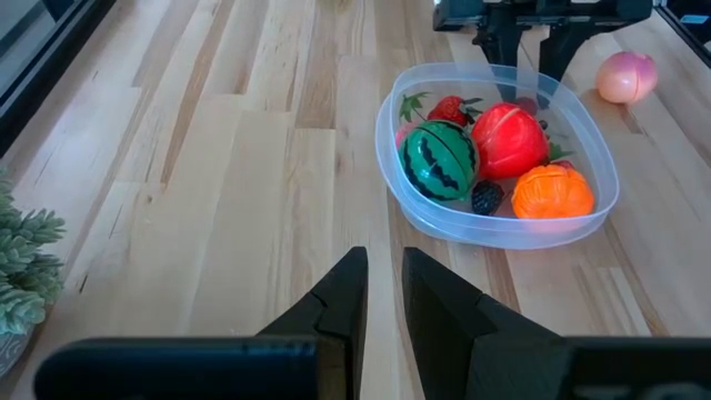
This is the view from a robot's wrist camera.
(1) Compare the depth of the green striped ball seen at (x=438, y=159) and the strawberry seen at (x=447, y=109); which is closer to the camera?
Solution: the green striped ball
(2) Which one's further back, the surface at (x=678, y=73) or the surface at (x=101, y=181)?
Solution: the surface at (x=678, y=73)
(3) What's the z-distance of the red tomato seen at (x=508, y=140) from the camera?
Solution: 10.0 inches
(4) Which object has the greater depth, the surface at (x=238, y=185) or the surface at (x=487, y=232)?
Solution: the surface at (x=238, y=185)
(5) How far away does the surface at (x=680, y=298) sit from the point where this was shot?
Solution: 10.2 inches
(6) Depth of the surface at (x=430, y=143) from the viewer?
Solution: 9.5 inches
